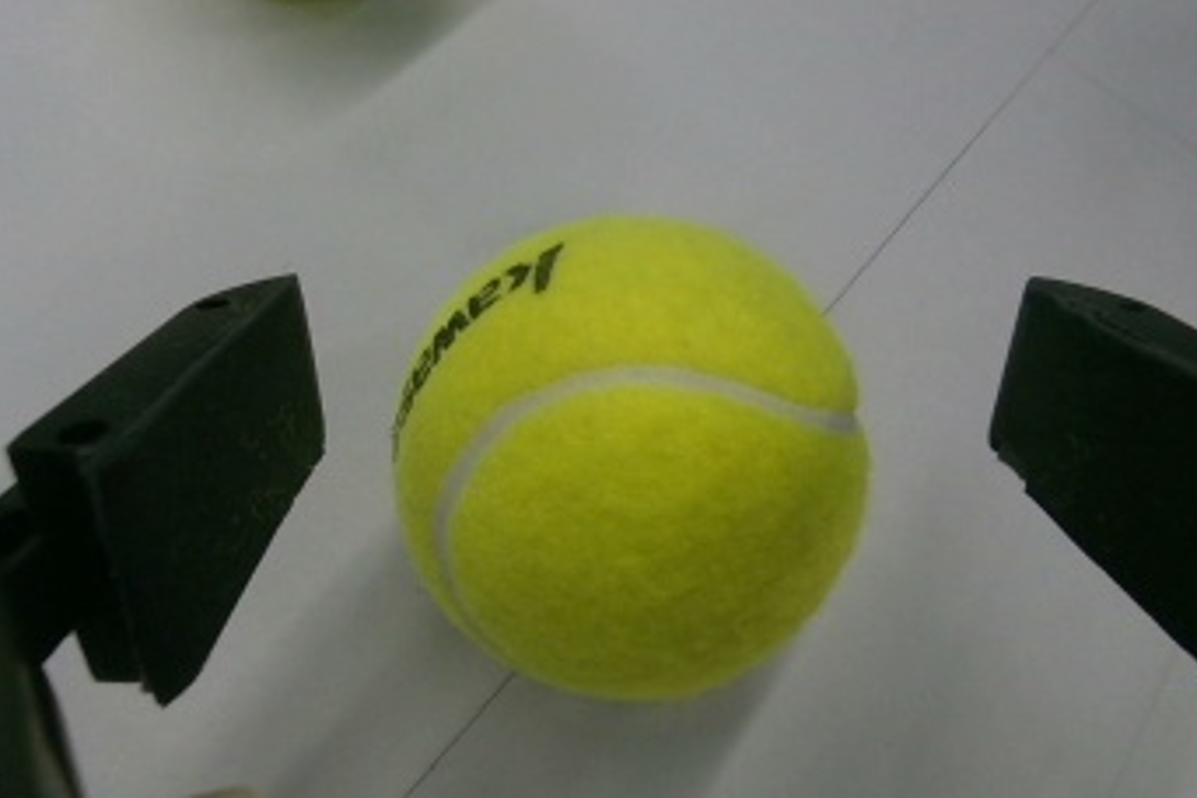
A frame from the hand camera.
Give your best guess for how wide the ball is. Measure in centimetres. 5.8 cm
